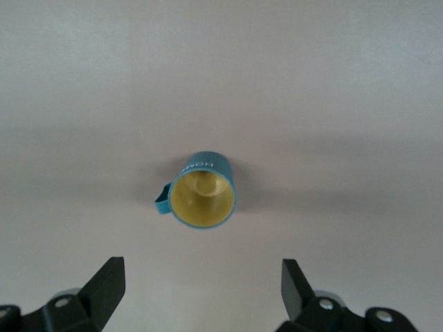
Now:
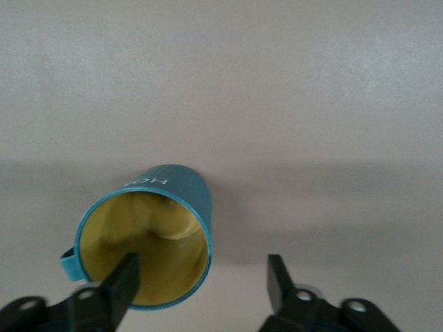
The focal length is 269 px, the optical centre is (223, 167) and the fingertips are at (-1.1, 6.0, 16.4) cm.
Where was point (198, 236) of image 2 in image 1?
[223, 194]
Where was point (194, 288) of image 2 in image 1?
[225, 219]
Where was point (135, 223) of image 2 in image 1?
[188, 188]
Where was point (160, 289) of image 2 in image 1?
[206, 219]
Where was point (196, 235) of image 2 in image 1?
[224, 193]
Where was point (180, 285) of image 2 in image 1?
[217, 218]
